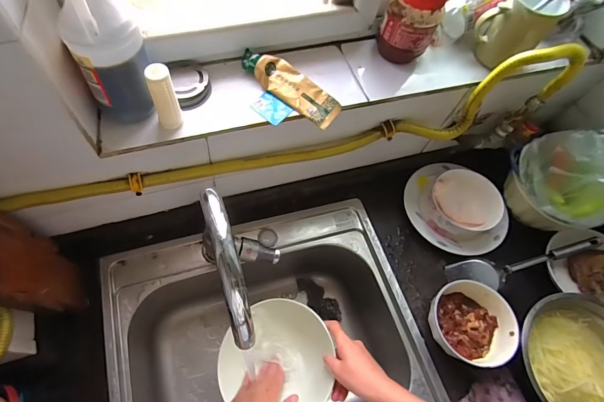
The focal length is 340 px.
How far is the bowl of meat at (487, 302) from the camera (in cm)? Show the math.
Opposite edges: (428, 322), (518, 322)
Real size ≈ 15.7 cm
Apparent size = 518 - 428 = 90 px
Distance from the camera = focal length * real size / apparent size = 340 * 15.7 / 90 = 59.3 cm
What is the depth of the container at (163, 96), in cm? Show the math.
Opposite edges: (153, 63), (174, 130)
Real size ≈ 9.3 cm
Apparent size = sqrt((174 - 153)^2 + (130 - 63)^2) = 70 px
Distance from the camera = focal length * real size / apparent size = 340 * 9.3 / 70 = 45.2 cm
